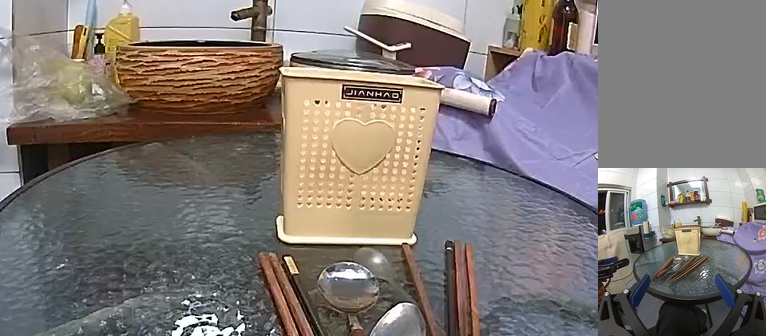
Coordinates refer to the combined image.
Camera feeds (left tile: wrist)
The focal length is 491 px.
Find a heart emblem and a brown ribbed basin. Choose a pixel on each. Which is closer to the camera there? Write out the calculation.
Heart emblem: at (355, 155), depth ≈ 42.3 cm
Brown ribbed basin: at (200, 75), depth ≈ 93.0 cm
Comparison: 42.3 < 93.0
Closer to the camera: heart emblem
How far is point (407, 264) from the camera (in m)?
0.427
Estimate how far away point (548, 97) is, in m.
1.060
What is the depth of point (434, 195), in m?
0.618
